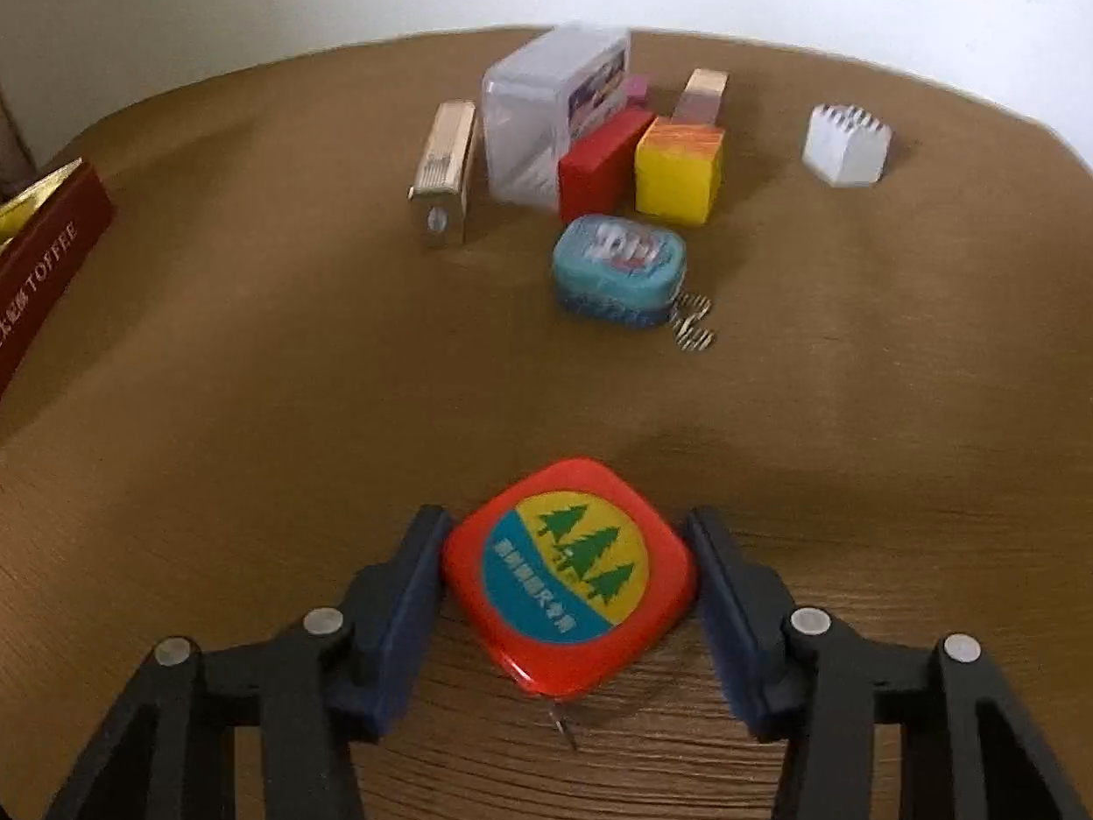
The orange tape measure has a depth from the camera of 9.8 centimetres.
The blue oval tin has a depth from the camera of 16.6 centimetres.
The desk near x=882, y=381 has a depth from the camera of 15.6 centimetres.
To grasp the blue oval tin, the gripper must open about 4.2 centimetres.
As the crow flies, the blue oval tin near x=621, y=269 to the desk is 9.4 centimetres.
